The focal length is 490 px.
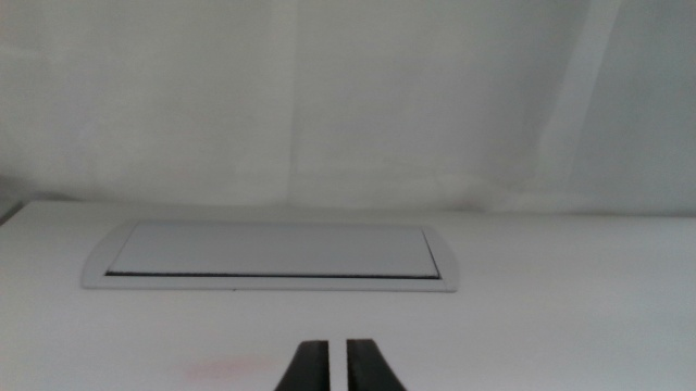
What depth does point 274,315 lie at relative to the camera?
15.13 inches

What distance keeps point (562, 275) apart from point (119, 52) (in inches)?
18.16

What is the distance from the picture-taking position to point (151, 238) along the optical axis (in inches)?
18.81

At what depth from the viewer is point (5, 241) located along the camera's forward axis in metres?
0.47

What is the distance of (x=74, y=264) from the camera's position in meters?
0.44

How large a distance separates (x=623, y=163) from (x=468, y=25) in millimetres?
260

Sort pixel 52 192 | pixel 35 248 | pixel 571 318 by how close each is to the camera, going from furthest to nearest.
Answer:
pixel 52 192, pixel 35 248, pixel 571 318

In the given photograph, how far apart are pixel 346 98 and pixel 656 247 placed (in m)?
0.36

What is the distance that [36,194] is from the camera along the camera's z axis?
1.803ft

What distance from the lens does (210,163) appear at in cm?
53.2

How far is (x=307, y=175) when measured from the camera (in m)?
0.54

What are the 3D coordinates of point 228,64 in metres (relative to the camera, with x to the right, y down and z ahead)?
(-0.120, -0.129, 0.476)

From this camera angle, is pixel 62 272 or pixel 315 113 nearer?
pixel 62 272

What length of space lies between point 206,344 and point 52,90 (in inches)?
12.31

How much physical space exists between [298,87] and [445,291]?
0.24 m

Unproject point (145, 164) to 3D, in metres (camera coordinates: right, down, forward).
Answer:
(-0.224, -0.036, 0.532)

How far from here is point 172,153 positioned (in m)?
0.53

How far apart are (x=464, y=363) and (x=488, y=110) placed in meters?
0.28

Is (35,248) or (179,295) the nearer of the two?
(179,295)

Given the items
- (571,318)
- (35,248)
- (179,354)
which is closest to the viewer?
(179,354)

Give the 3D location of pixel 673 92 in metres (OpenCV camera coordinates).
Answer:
(0.346, -0.114, 0.534)

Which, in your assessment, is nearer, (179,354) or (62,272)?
(179,354)

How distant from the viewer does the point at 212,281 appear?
41.7 cm
